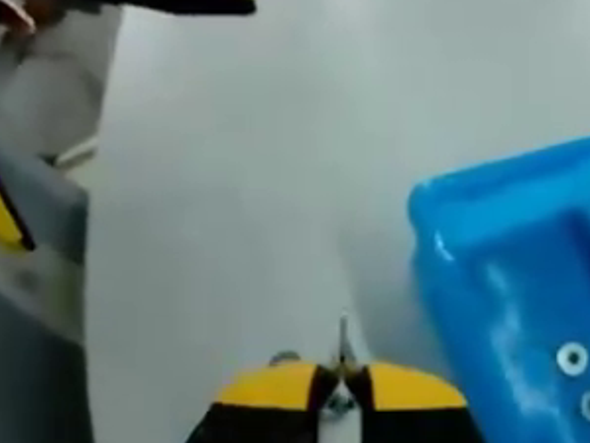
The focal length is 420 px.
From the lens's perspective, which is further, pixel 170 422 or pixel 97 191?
pixel 97 191

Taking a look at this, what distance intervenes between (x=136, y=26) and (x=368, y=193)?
0.964 feet

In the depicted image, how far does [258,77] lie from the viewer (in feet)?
0.941

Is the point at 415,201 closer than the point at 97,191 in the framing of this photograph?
Yes

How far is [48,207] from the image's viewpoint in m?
0.222

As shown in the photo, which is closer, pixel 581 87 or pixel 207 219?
pixel 207 219

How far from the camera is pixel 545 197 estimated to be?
0.586 ft

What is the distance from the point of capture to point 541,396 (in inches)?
5.89

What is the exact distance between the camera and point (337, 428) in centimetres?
16.1

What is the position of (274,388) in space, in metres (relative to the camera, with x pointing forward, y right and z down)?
(0.090, -0.005, 0.038)

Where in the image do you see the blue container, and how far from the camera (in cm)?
[510,172], 15.9 cm

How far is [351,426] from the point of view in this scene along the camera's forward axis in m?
0.161

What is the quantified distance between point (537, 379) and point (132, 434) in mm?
183

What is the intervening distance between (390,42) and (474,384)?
0.838 ft

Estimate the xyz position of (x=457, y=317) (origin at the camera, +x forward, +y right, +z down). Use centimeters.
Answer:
(14.4, 5.9, 3.7)

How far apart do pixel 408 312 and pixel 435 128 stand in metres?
0.120

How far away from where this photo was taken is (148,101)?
28.7 cm

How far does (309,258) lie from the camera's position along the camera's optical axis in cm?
20.6
